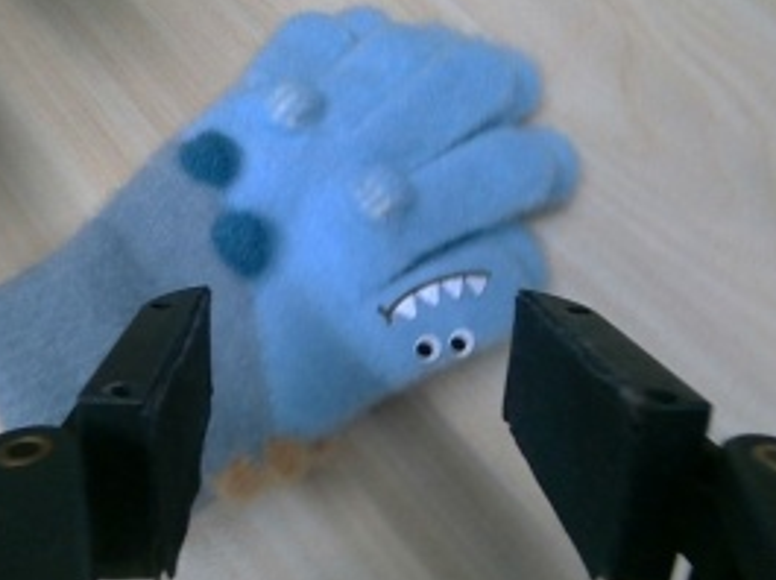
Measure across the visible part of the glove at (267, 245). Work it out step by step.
Real size ≈ 7.3 cm
Edges: (174, 139), (396, 392)
Size in the image = √((396 − 174)² + (392 − 139)²) = 337 px
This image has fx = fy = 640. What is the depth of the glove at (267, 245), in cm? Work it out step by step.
Depth = focal length × real size ÷ size in the image = 640 × 7.3 ÷ 337 = 13.9 cm
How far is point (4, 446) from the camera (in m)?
0.067
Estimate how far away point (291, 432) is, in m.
0.131
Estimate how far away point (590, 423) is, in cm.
7.7
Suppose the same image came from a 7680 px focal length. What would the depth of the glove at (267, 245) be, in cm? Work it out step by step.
Depth = focal length × real size ÷ size in the image = 7680 × 7.3 ÷ 337 = 166.4 cm
